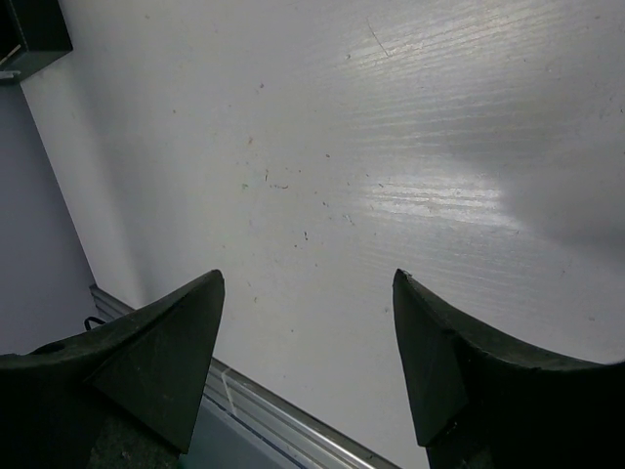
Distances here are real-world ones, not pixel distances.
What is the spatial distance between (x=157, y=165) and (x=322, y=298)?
233mm

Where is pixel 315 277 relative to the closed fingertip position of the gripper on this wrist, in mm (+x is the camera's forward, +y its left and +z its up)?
(129, -2, -14)

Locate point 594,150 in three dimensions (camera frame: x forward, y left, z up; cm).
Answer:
(14.1, -10.1, 3.0)

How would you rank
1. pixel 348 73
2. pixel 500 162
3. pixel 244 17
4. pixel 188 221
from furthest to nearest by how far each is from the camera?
pixel 188 221 > pixel 244 17 > pixel 348 73 > pixel 500 162

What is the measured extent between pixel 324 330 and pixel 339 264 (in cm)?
6.5

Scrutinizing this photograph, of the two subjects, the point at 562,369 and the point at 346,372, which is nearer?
the point at 562,369

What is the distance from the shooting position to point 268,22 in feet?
0.74

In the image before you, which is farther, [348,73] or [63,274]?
[63,274]

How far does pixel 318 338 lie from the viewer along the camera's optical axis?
0.30m

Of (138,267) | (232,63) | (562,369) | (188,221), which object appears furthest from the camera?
(138,267)

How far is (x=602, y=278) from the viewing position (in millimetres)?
153

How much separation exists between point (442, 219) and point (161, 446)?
0.503ft

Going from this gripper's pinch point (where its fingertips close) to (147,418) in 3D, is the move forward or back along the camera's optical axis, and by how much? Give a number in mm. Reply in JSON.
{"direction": "back", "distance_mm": 64}

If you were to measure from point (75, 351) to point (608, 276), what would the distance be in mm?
180

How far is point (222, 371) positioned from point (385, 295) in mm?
299

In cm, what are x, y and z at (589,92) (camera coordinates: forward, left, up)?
(13.6, -9.6, 5.0)

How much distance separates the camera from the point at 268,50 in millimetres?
234

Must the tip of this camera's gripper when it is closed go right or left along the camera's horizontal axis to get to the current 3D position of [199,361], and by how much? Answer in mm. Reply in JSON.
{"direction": "left", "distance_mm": 33}

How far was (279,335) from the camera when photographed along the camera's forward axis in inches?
13.42

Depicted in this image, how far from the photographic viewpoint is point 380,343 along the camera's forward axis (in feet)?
0.84

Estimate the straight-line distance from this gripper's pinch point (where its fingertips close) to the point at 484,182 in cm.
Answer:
9.2

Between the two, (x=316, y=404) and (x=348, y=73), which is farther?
(x=316, y=404)

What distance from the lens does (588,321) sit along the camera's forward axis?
0.531 ft

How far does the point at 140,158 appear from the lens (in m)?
0.41

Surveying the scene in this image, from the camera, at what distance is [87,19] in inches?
15.29

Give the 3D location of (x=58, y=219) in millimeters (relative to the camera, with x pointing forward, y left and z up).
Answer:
(731, 505, 25)

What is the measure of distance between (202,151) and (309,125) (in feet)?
0.43
